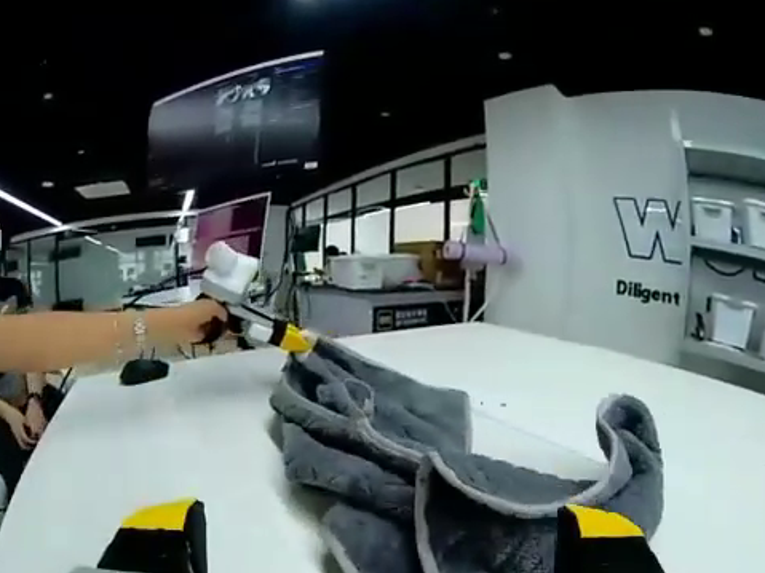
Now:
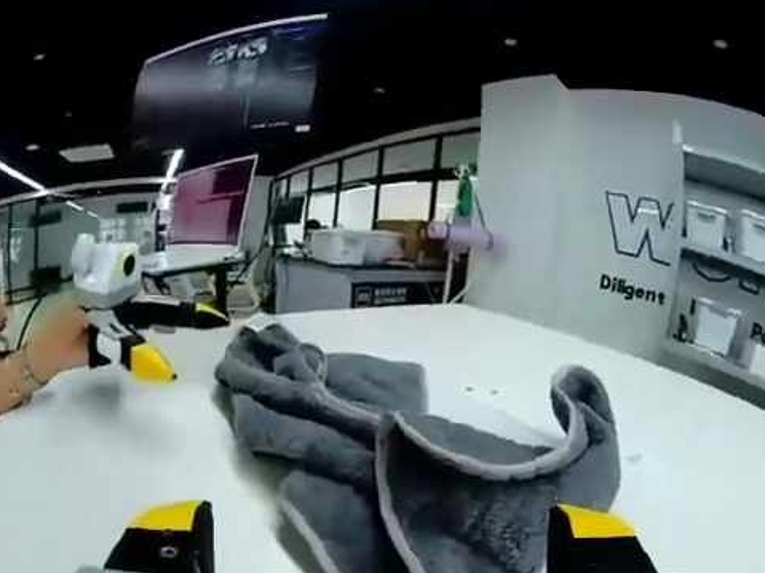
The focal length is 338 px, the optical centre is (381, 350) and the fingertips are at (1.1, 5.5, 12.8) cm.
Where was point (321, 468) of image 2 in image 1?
[363, 502]
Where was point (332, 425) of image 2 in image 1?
[376, 461]
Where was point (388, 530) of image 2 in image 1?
[423, 564]
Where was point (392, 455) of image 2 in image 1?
[430, 494]
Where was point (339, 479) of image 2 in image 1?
[380, 513]
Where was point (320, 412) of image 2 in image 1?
[365, 448]
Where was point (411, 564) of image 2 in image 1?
out of view
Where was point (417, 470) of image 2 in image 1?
[454, 507]
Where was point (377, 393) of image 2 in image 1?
[420, 424]
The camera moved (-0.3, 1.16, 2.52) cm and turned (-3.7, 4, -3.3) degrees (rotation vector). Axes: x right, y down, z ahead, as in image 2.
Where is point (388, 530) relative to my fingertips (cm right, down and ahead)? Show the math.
In image 1: (423, 564)
Lens distortion: too large to triangulate
Depth ≈ 16.0 cm
Right of the camera ≈ 0.4 cm
Down from the camera ≈ 9.5 cm
Offset = (right, down, depth) − fingertips = (0.4, 9.5, 16.0) − (1.1, 5.5, 12.8) = (-0.7, 4.0, 3.2) cm
Is that point where the fingertips would close? no
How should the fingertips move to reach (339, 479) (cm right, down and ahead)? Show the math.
In image 1: (380, 513)
Lens distortion: small
Without the rotation = (380, 513) rotated by (3.7, -4, 3.3) degrees = (348, 486)
Disparity in x = 348 − 339 = 9 px, too small to triangulate
Depth ≈ 19.8 cm
Right of the camera ≈ -2.6 cm
Down from the camera ≈ 8.0 cm
Offset = (right, down, depth) − fingertips = (-2.6, 8.0, 19.8) − (1.1, 5.5, 12.8) = (-3.7, 2.5, 7.0) cm
Is that point where the fingertips would close? no
